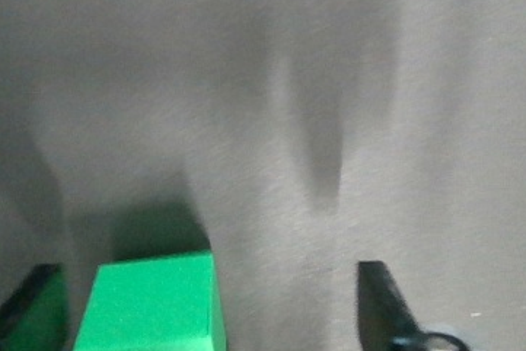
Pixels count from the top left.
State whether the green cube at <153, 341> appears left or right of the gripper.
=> left
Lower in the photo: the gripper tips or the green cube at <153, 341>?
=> the green cube at <153, 341>
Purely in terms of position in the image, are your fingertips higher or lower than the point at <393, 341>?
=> higher
